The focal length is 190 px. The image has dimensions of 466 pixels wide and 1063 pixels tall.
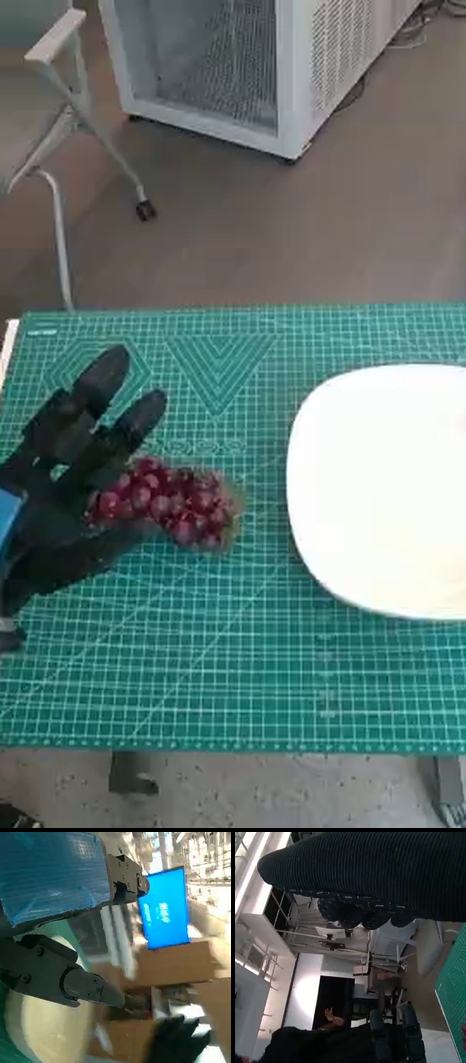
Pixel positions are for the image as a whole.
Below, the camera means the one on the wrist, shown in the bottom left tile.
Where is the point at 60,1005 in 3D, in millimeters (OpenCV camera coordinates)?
(-129, 138, 451)

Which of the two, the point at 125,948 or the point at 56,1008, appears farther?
the point at 125,948

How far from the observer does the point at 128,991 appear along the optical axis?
11.003 ft

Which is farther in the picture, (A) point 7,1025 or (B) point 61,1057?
(B) point 61,1057

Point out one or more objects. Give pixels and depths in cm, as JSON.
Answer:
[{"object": "plate", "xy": [48, 1027], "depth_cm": 39.3}]

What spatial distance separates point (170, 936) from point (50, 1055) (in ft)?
4.187

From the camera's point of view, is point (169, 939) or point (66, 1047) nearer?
point (66, 1047)

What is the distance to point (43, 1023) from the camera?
377 mm

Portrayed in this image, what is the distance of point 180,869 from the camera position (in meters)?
1.285

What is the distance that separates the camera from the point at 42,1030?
0.369 m

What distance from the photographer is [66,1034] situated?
42.9 centimetres

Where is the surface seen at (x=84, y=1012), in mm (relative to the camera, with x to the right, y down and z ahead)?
(-76, 159, 465)

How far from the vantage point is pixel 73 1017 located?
0.455m

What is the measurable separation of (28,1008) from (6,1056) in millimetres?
80

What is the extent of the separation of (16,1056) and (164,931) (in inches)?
52.16

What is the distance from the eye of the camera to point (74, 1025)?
0.444 meters

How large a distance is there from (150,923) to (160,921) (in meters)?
0.075

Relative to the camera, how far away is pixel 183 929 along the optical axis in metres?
1.446
